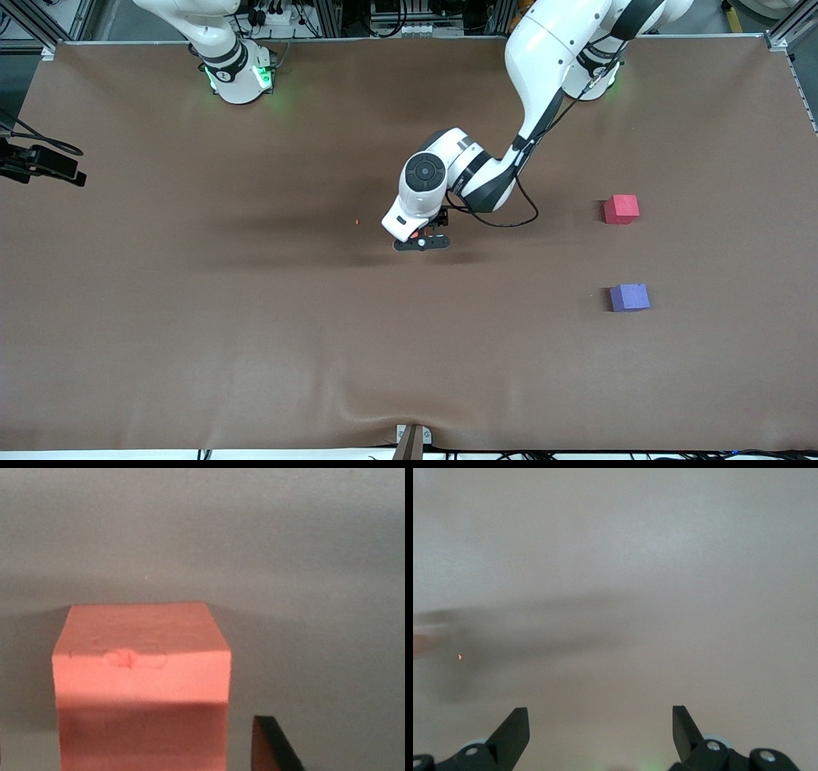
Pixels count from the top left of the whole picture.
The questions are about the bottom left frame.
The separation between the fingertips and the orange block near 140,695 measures 0.028m.
